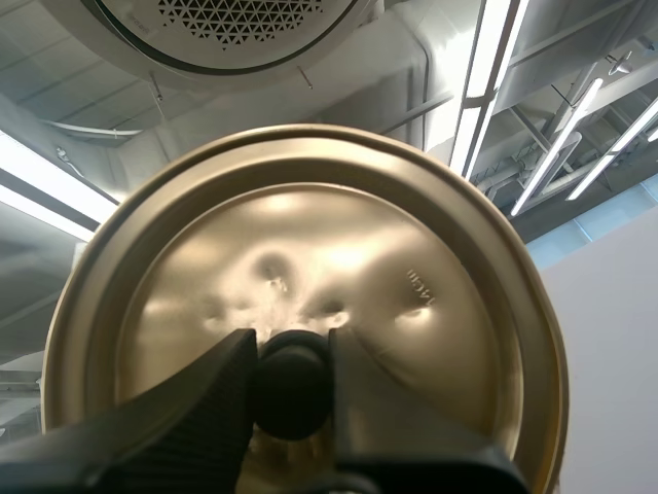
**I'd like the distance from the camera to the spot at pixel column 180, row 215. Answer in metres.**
0.14

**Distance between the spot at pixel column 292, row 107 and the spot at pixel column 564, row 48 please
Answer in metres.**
0.79

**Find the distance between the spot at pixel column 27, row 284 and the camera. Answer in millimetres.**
1443

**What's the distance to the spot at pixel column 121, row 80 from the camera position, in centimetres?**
113

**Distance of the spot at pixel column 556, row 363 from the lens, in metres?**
0.13

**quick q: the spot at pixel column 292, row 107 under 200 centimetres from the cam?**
Yes.

